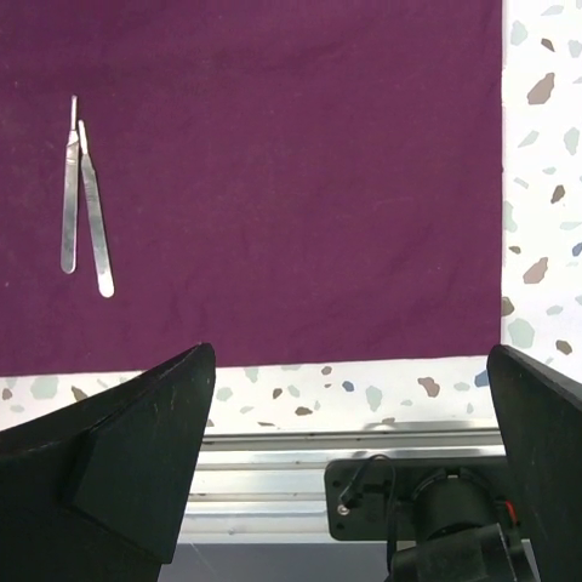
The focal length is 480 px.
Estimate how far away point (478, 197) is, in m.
0.32
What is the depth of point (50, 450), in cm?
7.0
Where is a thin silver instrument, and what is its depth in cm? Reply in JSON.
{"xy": [87, 170], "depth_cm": 33.3}
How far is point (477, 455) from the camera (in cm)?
37.2
